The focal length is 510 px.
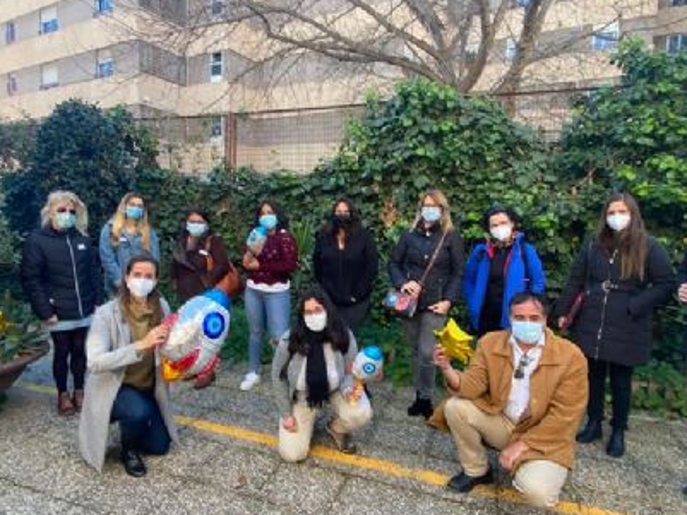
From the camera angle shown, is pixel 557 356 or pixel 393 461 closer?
pixel 557 356

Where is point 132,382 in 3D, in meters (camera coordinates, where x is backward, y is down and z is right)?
(-3.35, 0.84, -1.42)

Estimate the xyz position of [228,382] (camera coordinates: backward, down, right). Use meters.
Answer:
(-4.98, 1.24, -1.14)

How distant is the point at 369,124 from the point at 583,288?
9.52ft

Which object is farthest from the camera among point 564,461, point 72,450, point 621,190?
point 621,190

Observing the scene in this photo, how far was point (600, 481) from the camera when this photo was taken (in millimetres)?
3321

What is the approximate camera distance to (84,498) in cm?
290

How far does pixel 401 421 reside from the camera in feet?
13.7

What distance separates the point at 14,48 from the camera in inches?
1037

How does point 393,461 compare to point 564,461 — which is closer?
point 564,461

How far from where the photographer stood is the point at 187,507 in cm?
285

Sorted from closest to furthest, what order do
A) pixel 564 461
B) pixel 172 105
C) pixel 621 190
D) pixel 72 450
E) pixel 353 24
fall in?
pixel 564 461 → pixel 72 450 → pixel 621 190 → pixel 353 24 → pixel 172 105

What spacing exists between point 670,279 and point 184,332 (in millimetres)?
3243

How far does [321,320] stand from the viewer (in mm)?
3322

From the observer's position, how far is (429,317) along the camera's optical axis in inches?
164

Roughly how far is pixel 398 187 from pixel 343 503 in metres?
3.53

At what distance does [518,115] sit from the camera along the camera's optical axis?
224 inches

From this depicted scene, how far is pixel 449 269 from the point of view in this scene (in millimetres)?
4150

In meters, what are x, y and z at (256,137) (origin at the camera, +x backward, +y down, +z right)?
(-6.74, -1.59, -1.17)

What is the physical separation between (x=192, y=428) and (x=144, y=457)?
53cm

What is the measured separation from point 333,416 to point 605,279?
7.07 ft

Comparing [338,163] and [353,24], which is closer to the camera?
[338,163]

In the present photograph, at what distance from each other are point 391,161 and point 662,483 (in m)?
3.63
